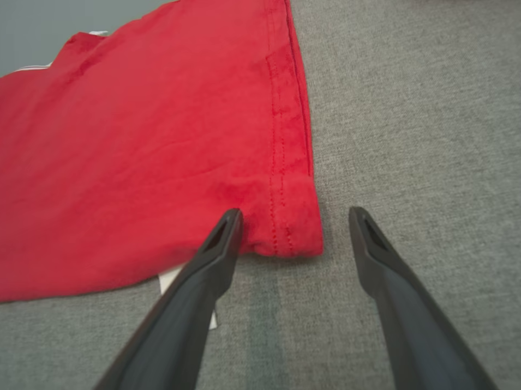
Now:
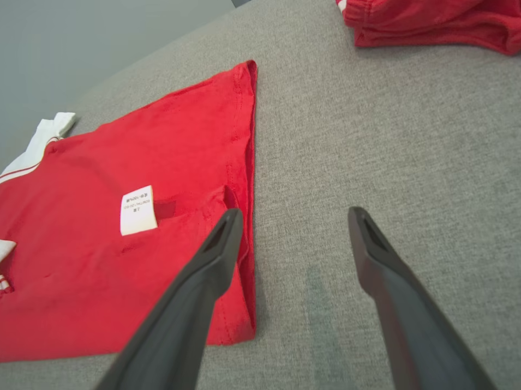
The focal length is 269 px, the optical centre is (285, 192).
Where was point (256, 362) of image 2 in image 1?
[315, 348]
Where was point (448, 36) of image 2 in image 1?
out of view
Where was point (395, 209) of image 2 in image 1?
[509, 141]
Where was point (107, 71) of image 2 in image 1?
hidden
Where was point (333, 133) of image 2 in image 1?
[408, 63]
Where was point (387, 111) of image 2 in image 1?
[475, 42]
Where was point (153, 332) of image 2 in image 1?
on the gripper
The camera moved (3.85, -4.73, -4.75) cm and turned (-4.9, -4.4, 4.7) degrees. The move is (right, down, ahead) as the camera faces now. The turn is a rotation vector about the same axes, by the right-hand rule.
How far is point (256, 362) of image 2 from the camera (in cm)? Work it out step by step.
In image 1: (315, 348)
Lens distortion: small
Without the rotation = (315, 348) rotated by (4.9, 4.4, -4.7) degrees = (346, 317)
Disparity in x = 346 - 256 = 90 px
Pixels from centre = 346 - 285 = 61 px
Depth = (focal length * move right - pixels from centre * move ahead) / disparity = (269 * 3.85 - 61 * (-4.75)) / 90 = (1035.65 - (-289.75)) / 90 = 1325.4 / 90 = 14.7 cm
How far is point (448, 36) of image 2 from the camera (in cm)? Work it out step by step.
In image 1: out of view, so can't triangulate
Depth by eye: about 17.1 cm
